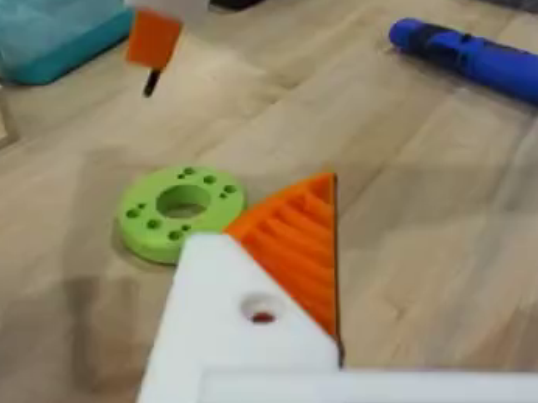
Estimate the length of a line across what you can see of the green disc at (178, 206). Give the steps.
Physical span ≈ 8.8 cm
Opposite edges: (127, 244), (225, 172)
Apparent span = √((225 − 127)² + (244 − 172)²) = 122 px
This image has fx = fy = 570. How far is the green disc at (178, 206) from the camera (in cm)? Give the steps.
Depth = focal length × physical span ÷ apparent span = 570 × 8.8 ÷ 122 = 41.1 cm
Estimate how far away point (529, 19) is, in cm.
76.3
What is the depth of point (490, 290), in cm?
37.9
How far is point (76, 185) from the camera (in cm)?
43.6
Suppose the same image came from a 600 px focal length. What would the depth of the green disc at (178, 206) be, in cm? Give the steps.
Depth = focal length × physical span ÷ apparent span = 600 × 8.8 ÷ 122 = 43.3 cm
